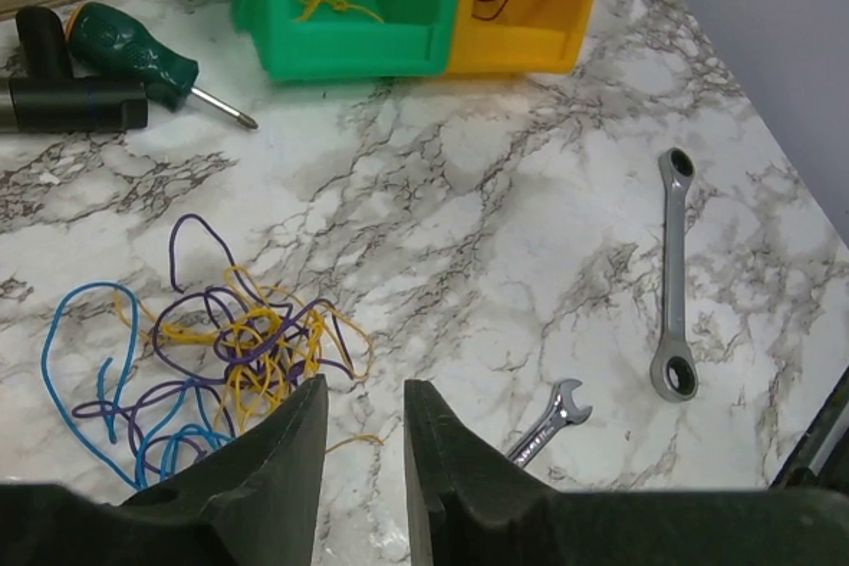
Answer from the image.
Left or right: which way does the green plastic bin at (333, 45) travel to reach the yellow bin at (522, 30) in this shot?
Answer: Right.
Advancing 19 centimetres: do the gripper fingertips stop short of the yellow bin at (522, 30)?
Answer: Yes.
